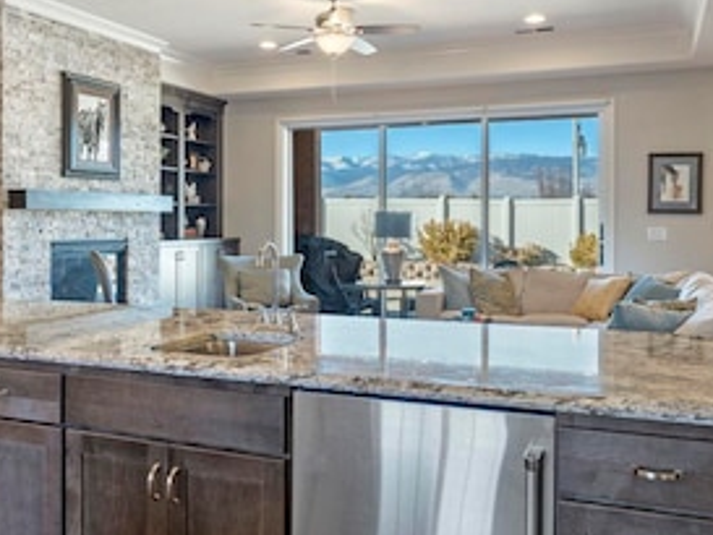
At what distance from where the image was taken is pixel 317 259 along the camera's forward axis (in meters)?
7.47

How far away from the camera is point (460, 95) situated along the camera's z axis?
7645 millimetres

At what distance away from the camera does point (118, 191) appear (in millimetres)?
6636

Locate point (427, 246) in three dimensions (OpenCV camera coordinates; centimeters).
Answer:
(56, -18, 639)

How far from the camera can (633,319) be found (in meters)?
3.47

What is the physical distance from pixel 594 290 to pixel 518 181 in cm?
196

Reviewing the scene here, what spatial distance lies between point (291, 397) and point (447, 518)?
45cm

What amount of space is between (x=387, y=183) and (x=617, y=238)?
237 centimetres

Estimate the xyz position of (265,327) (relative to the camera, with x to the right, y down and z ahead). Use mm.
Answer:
(-313, 201, 2812)

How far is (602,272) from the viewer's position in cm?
673

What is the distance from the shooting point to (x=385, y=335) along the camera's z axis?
2584 millimetres

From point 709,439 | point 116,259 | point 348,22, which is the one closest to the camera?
point 709,439

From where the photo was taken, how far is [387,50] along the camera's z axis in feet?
24.0

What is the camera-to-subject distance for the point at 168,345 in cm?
239

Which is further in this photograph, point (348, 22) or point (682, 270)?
point (682, 270)

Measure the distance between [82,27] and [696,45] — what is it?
4667 millimetres

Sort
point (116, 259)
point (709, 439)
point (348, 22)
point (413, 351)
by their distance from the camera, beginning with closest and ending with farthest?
point (709, 439), point (413, 351), point (348, 22), point (116, 259)

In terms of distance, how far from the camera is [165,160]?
789cm

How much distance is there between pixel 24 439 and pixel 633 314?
2.43 metres

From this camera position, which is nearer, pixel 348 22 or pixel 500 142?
pixel 348 22

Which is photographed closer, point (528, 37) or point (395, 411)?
point (395, 411)

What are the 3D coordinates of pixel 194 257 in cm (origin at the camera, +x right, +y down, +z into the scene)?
(-156, -12, 789)

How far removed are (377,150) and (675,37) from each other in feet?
10.2
